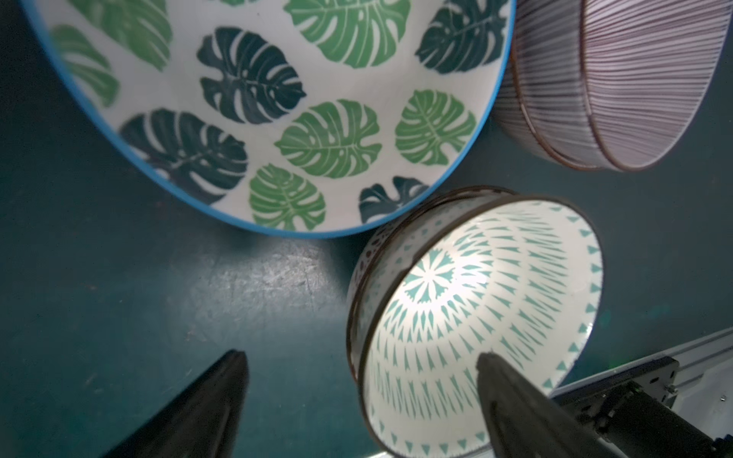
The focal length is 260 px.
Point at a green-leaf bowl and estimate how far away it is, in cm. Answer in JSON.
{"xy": [301, 113], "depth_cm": 11.4}
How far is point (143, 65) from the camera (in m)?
0.073
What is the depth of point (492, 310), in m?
0.156
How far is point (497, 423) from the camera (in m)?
0.083
